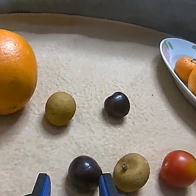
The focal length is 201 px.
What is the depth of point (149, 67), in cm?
24.5
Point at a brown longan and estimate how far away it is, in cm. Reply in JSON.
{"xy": [130, 172], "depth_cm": 12.7}
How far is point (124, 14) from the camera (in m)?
0.252
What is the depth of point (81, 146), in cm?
15.6
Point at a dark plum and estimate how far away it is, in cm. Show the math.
Location: (84, 173)
Edge pixels: (75, 157), (92, 185)
Apparent size = √((92 - 75)² + (185 - 157)²) = 33 px
Physical size ≈ 2.1 cm
Distance = focal length · physical size / apparent size = 201 · 2.1 / 33 = 12.8 cm
